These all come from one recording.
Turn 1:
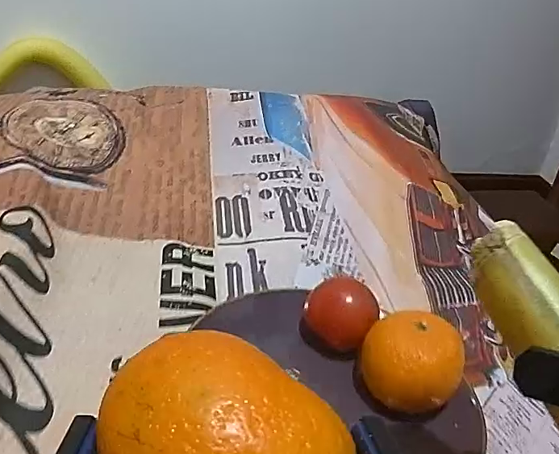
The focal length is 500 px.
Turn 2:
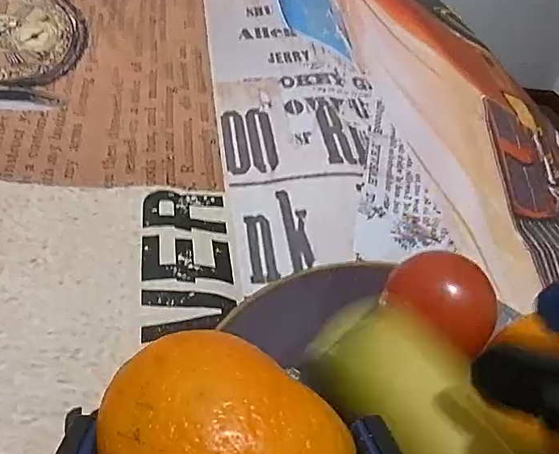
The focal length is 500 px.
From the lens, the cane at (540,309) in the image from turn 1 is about 16.0 cm away.
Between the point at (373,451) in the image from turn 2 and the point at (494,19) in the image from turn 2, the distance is 178.7 cm.
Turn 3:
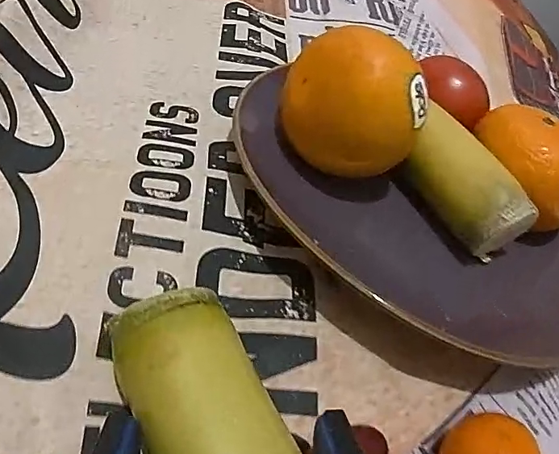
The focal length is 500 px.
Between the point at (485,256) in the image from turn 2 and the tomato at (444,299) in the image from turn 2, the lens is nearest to the tomato at (444,299) in the image from turn 2.
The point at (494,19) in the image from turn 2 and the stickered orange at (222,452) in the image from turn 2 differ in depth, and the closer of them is the stickered orange at (222,452) in the image from turn 2.
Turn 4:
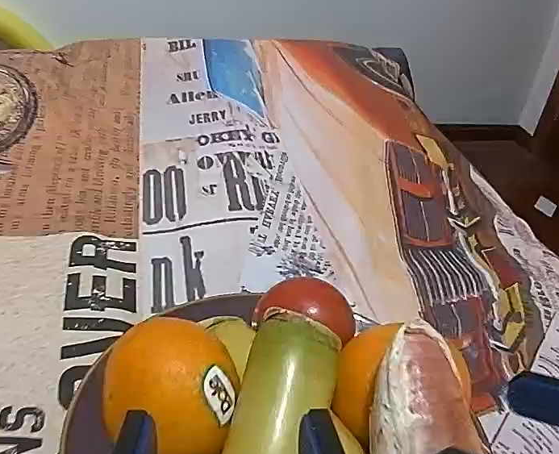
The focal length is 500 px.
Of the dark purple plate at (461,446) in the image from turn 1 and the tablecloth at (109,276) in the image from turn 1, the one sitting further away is the tablecloth.
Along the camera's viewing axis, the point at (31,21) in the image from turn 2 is 31.2 cm out.
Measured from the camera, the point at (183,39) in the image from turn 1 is 121.5 cm away.
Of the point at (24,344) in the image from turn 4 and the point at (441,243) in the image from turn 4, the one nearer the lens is the point at (24,344) in the image from turn 4.
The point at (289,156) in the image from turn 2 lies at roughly 28.0 cm from the camera.
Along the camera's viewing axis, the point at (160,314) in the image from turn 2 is 19.5 cm out.
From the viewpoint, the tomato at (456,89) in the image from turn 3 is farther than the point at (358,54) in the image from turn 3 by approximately 5.8 cm.
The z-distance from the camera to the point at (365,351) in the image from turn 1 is 28.7 cm.
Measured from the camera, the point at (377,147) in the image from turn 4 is 39.8 cm away.
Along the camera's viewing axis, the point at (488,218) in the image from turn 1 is 54.4 cm out.
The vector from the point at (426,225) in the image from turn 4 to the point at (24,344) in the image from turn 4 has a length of 28.2 cm.
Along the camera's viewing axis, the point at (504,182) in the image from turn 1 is 205.6 cm out.
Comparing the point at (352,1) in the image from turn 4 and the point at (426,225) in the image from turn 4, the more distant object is the point at (352,1) in the image from turn 4.
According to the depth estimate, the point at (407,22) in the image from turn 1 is 143.7 cm from the camera.
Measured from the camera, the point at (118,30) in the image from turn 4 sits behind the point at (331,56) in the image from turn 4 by 59.1 cm.
